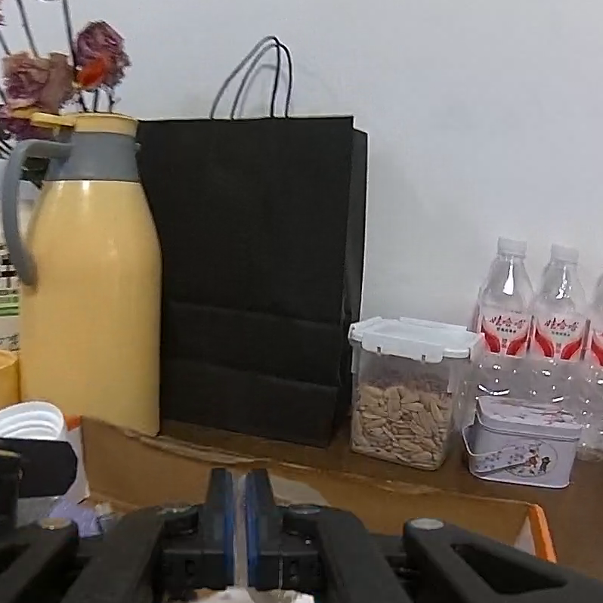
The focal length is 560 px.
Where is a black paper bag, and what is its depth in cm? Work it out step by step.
Location: (258, 207)
Endpoints: (252, 119), (252, 433)
Size in pixels = 433 − 119 = 314 px
Actual size ≈ 32.1 cm
Depth = focal length × actual size ÷ size in pixels = 560 × 32.1 ÷ 314 = 57.2 cm
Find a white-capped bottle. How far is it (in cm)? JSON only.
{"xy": [561, 306], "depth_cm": 52.6}
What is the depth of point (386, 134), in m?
0.58
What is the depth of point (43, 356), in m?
0.49
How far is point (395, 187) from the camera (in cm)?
59.4
